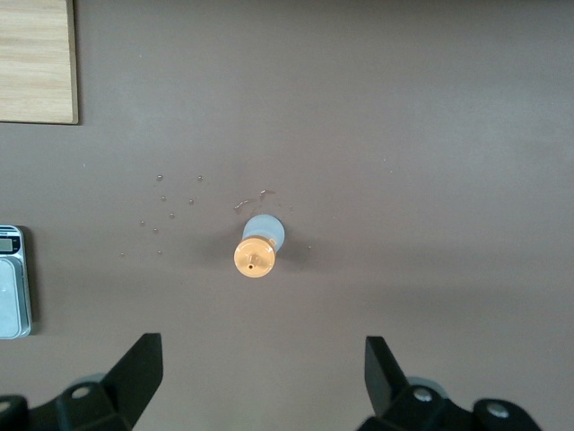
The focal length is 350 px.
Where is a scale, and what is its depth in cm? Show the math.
Position in the image: (14, 295)
Endpoints: (15, 227), (15, 338)
Apparent size = 338 − 227 = 111 px
Physical size ≈ 19.5 cm
Distance = focal length × physical size / apparent size = 350 × 19.5 / 111 = 61.5 cm
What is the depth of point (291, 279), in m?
0.621
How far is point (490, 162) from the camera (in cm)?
58.7
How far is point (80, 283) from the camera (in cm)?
62.7
